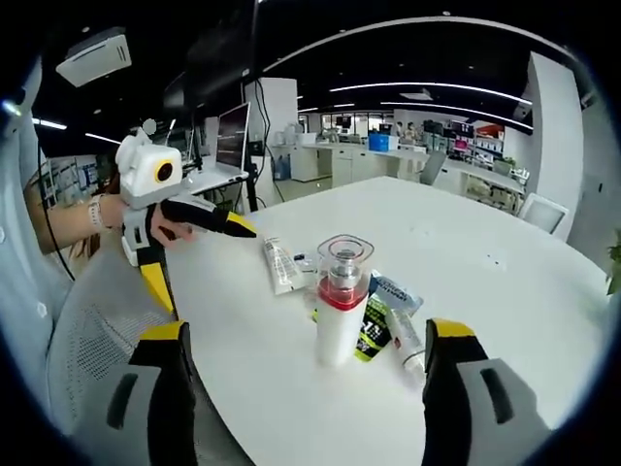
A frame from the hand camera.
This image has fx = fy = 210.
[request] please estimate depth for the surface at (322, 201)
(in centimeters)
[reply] About 74.0 cm.
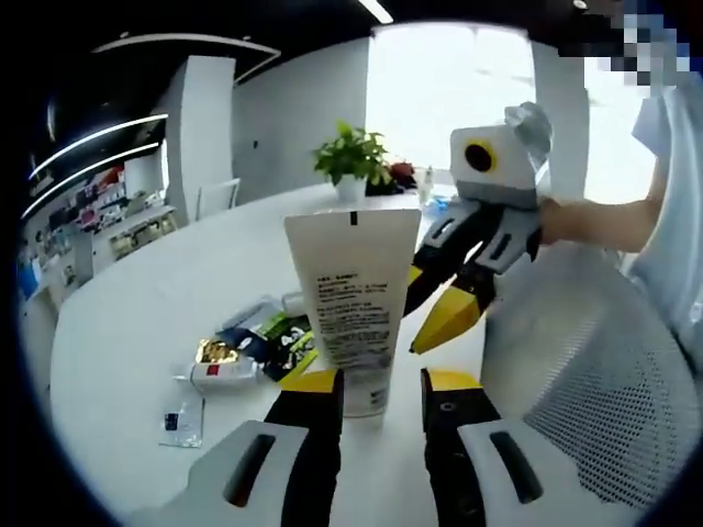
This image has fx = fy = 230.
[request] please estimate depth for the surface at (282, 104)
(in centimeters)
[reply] About 216.4 cm.
